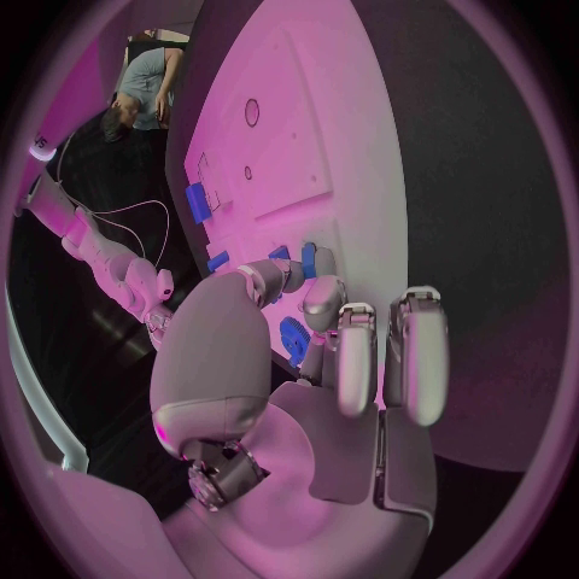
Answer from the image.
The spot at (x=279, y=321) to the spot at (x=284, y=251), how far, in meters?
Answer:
0.128 m.
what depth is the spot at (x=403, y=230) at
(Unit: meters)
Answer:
0.092 m.
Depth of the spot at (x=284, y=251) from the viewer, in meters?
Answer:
0.161 m.
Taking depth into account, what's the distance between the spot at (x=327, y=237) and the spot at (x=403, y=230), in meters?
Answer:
0.058 m.
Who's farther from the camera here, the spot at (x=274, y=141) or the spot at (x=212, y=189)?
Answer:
The spot at (x=212, y=189).
